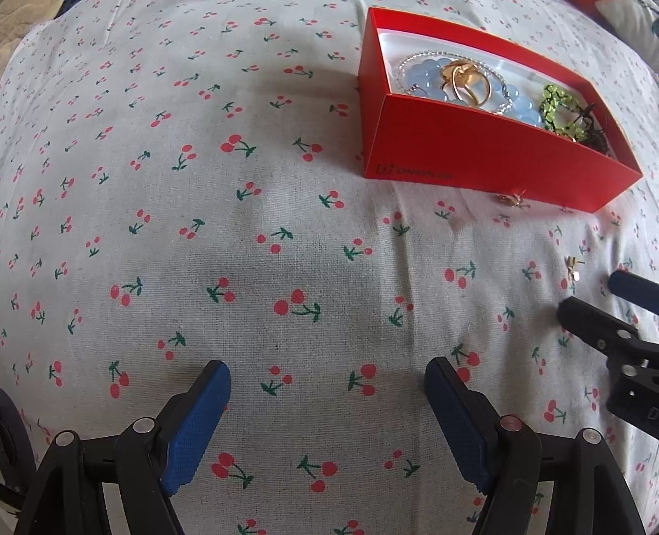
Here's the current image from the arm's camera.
Find the difference in distance from the camera, pixel 316,201 versus pixel 489,435. Answer in inches.
Around 2.9 inches
Pixel 585,340 is how far from the camera in inches?
Around 4.5 inches
Let me know the depth of pixel 403,28. Answer in inches.
Around 5.3 inches
How much more distant from the viewpoint is pixel 562,264 than pixel 85,387 in inches?
Around 1.3 inches
I want to know how far pixel 193,326 is from the camera. Answer in inches.
Around 4.7 inches
How far is pixel 85,387 located from pixel 562,264 in inches?
Around 10.7 inches
